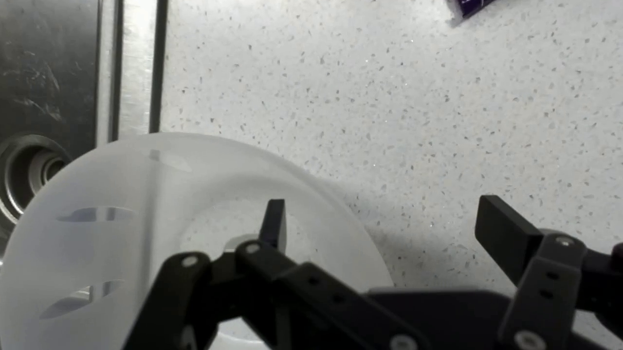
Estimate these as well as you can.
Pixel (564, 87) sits 8 inches from the camera.
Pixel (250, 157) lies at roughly 7 inches from the camera.
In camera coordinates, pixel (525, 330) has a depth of 3 inches.
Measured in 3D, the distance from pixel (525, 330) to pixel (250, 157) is 6 inches.
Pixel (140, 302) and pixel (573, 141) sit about 12 inches from each other.
